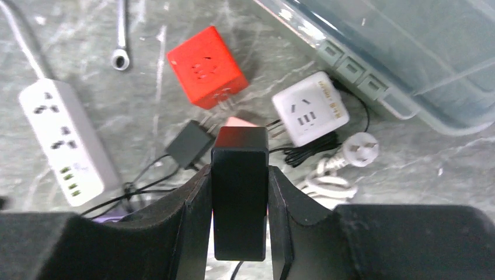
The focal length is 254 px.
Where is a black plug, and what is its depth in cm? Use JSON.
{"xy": [239, 192], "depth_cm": 13.3}
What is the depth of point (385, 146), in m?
0.286
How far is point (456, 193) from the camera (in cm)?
27.6
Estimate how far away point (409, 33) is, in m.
0.136
